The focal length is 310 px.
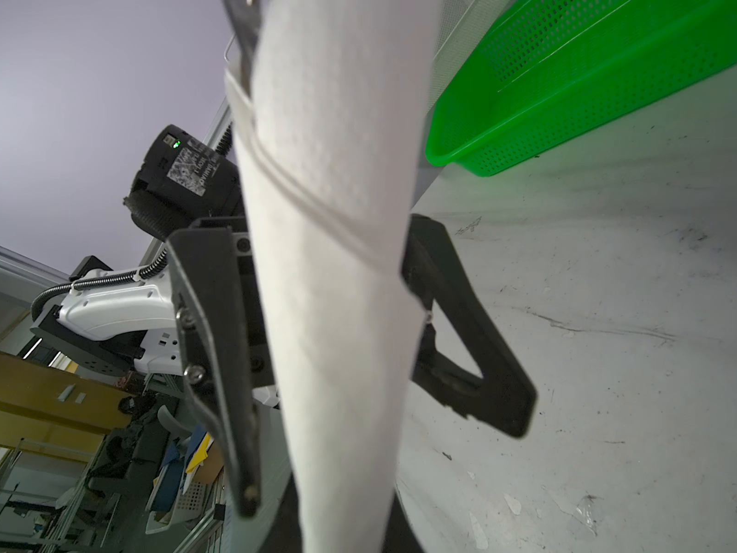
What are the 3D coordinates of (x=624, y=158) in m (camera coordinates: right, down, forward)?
(0.287, -0.126, 0.382)

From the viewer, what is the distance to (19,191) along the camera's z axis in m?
0.500

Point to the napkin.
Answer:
[330,192]

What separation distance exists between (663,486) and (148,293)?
1.438 ft

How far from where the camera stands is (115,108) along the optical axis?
19.04 inches

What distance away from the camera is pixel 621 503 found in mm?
266

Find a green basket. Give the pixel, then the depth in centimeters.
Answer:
(593,86), 36.1 centimeters

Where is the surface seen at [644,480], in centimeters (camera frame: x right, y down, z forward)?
(20.6, 14.4, 26.2)

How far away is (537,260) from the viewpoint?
407 mm

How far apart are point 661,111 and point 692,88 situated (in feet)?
0.091

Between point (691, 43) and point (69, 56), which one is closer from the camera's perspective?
point (691, 43)

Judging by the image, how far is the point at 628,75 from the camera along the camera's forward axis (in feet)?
1.140

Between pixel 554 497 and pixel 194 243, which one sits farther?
pixel 554 497

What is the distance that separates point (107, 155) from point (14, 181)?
0.567 ft

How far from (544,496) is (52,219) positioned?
0.853m

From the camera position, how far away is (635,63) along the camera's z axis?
33.3 cm

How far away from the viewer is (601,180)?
391mm

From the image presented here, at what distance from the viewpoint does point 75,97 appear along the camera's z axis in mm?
460

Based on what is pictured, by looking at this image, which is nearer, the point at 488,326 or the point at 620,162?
the point at 488,326
